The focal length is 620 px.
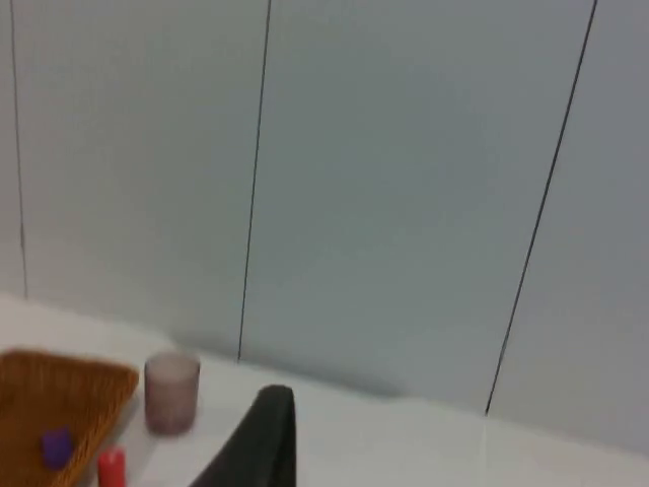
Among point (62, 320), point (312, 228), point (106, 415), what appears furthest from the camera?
point (62, 320)

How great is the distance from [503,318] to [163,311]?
545 mm

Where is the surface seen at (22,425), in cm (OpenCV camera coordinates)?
(-38.3, 21.0, 79.6)

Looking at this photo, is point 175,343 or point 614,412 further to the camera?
point 175,343

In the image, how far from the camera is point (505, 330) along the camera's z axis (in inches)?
34.91

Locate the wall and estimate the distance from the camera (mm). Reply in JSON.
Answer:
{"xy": [406, 183], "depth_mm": 845}

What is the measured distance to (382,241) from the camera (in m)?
0.886

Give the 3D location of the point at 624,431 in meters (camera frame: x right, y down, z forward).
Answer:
(0.432, 0.245, 0.896)

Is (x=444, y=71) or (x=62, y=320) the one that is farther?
(x=62, y=320)

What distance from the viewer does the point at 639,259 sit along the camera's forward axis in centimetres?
80.1

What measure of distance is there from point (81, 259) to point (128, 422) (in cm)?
33.3

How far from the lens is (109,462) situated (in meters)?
0.662

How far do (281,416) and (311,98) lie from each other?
30.71 inches

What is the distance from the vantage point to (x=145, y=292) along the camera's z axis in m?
1.032

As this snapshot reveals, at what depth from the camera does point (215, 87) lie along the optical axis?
0.870 m

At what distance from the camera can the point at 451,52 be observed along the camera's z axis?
77.2 cm

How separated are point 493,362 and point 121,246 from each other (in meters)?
0.611

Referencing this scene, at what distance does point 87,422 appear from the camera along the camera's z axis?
32.15 inches
